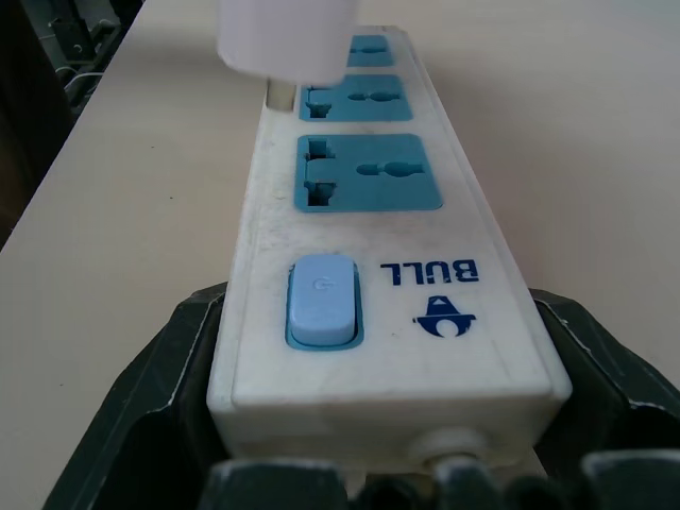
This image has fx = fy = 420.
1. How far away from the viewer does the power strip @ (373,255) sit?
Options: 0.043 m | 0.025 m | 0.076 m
0.076 m
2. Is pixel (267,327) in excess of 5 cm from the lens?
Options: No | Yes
Yes
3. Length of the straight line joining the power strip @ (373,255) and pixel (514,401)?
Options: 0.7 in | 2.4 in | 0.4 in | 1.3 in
1.3 in
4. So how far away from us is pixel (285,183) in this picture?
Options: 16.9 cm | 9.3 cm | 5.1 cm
9.3 cm
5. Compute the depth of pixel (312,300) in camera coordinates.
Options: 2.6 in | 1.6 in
2.6 in
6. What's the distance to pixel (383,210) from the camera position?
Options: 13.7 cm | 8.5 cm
8.5 cm
